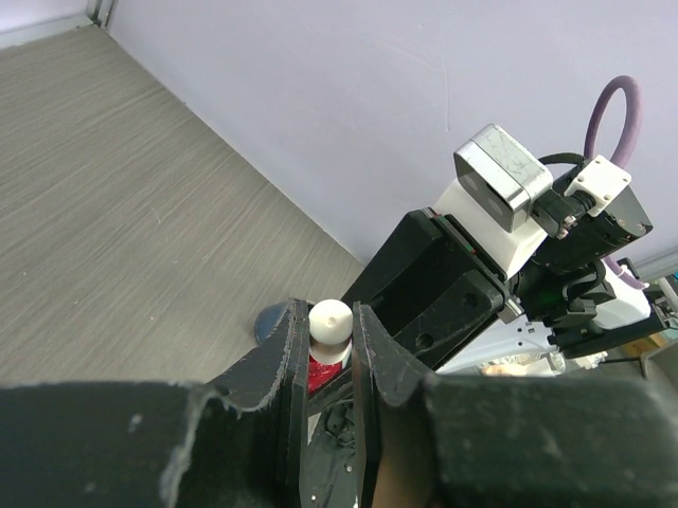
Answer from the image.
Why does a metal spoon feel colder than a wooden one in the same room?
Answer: Metal conducts heat away from your hand faster than wood does.
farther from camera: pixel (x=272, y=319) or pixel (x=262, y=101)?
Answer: pixel (x=262, y=101)
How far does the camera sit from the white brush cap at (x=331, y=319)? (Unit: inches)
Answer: 5.1in
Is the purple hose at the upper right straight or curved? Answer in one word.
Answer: Curved
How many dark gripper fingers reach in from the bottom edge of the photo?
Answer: Two fingers
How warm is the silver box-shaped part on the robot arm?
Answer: I can't tell its temperature from a photo.
